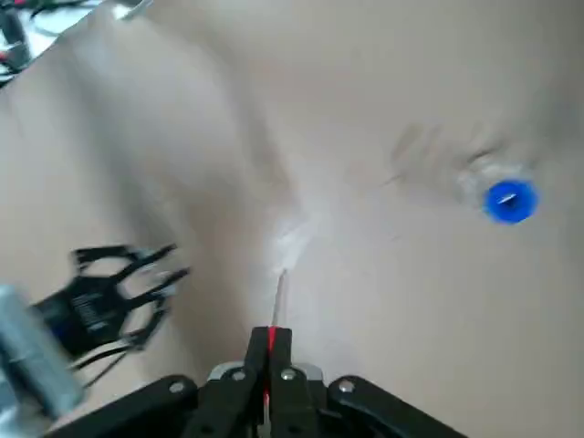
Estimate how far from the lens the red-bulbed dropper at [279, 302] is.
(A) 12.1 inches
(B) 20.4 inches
B
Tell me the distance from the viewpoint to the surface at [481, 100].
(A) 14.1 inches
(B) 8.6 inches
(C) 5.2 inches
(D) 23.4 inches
A
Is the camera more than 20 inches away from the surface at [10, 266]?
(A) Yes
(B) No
A
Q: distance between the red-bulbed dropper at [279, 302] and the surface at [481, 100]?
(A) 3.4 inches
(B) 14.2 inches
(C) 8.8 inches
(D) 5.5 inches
B
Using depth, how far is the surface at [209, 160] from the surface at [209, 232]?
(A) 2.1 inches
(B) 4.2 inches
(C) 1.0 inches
B
